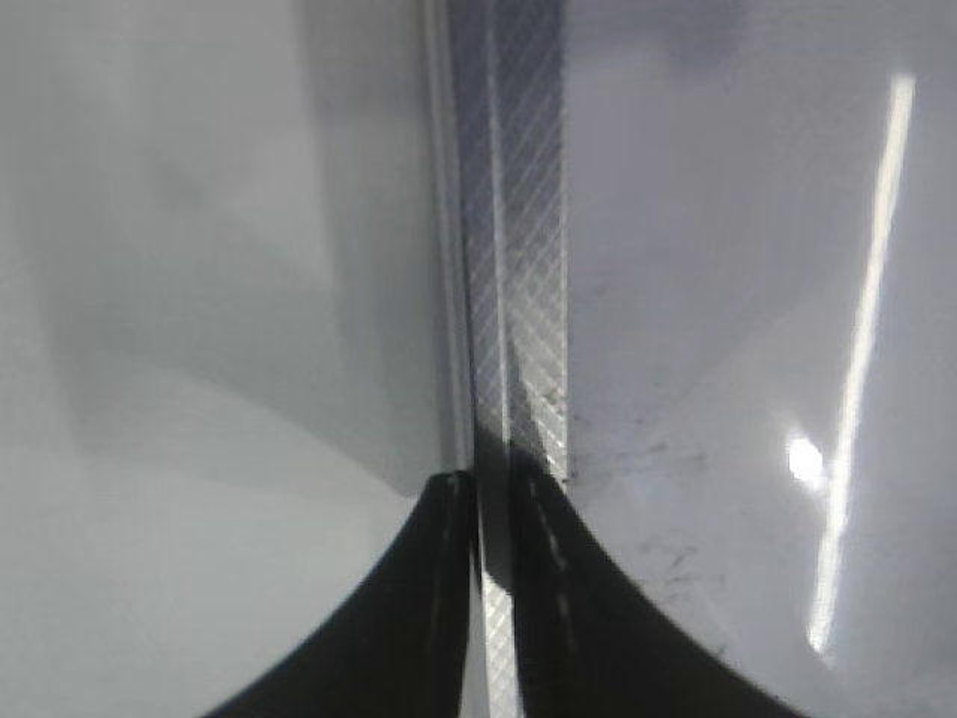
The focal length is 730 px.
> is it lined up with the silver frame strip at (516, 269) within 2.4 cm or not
No.
